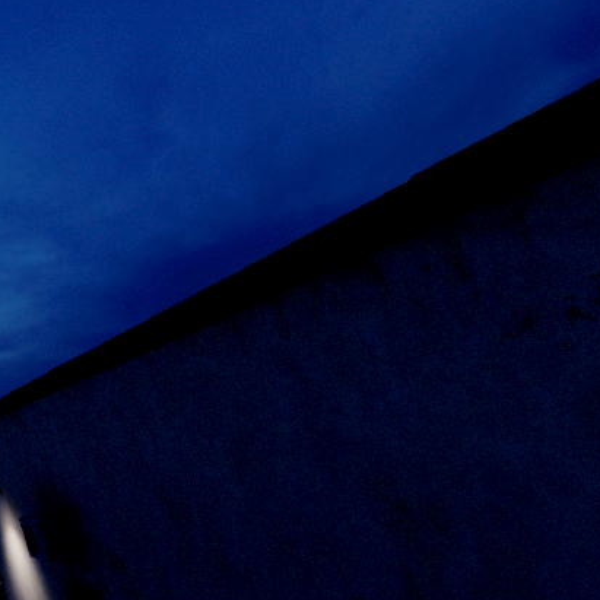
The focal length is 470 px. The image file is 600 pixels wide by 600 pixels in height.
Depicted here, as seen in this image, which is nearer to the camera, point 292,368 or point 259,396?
point 292,368

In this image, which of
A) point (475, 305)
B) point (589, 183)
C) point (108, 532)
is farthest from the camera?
point (108, 532)

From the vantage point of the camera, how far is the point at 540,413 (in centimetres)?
238

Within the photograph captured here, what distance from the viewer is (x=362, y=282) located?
281 cm

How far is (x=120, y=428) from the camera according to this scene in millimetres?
4805

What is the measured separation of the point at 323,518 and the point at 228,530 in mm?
1119

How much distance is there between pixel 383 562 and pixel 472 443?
1.10 metres

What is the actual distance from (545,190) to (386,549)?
2.28 meters

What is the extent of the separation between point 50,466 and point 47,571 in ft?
6.98

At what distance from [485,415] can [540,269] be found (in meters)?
0.79

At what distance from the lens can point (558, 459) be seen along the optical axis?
2.37 meters

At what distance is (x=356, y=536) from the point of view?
10.4 ft

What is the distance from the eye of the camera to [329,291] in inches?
117

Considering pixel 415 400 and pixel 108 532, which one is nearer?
pixel 415 400

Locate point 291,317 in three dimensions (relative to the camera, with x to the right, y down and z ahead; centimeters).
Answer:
(-7, 12, 317)

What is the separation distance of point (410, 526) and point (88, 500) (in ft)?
14.5

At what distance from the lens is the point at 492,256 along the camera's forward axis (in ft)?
7.80

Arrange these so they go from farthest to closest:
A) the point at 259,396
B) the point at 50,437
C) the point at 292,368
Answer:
the point at 50,437 → the point at 259,396 → the point at 292,368

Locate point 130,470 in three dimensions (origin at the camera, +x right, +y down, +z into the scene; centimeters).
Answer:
(-182, 184, 482)

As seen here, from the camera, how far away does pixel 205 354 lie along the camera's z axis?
3770 mm

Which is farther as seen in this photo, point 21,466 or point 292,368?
point 21,466

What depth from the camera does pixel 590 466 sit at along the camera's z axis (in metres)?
2.30

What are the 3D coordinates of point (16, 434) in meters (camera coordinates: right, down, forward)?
(-4.40, 2.10, 6.77)
